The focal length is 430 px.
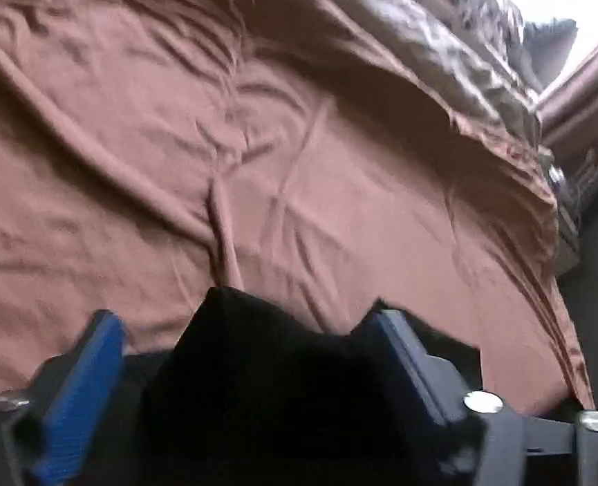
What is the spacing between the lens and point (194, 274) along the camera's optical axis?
11.02 inches

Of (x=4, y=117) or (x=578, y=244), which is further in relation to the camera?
(x=578, y=244)

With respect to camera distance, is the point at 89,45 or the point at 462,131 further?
the point at 462,131

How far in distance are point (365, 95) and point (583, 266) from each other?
1541 millimetres

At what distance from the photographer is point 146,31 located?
0.40 meters

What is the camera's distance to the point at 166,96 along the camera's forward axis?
0.36 m

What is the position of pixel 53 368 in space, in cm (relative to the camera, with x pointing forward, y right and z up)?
(7.7, -5.1, -2.8)

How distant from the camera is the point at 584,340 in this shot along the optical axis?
4.768 ft

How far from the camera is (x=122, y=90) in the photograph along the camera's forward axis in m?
0.33

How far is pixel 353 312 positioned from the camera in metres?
0.36

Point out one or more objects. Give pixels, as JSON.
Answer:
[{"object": "black garment", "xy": [268, 415]}]

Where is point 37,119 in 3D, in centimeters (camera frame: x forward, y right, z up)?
(24.9, -18.1, 8.4)

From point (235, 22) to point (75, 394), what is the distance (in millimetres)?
550

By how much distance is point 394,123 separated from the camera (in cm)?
64.5

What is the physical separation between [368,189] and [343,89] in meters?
0.18

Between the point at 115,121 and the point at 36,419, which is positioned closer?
the point at 36,419

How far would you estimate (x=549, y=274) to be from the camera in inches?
31.34

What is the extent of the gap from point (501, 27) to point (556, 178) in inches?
26.38
